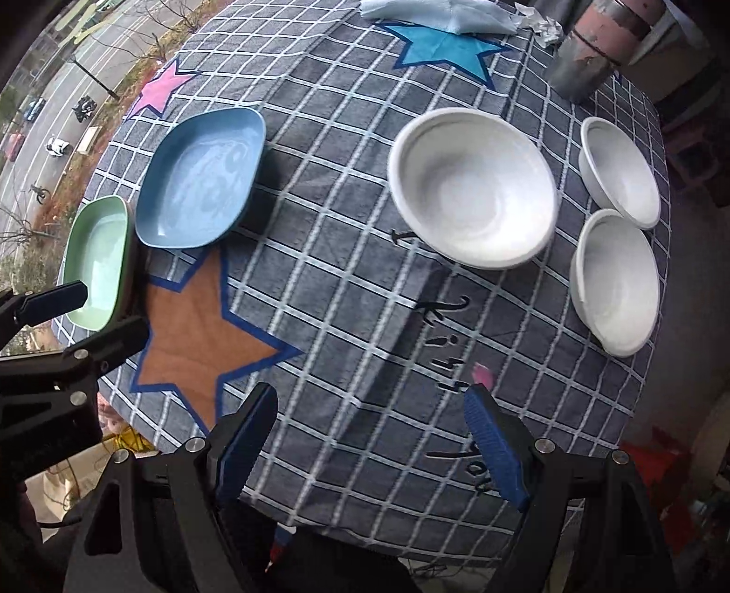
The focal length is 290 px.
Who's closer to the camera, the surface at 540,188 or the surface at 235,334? surface at 540,188
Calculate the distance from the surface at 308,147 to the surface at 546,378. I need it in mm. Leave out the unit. 302
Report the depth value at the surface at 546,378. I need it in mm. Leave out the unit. 218
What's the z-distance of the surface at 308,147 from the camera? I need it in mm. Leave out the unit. 237
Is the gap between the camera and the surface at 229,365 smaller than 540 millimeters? yes
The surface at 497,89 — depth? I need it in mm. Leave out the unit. 239
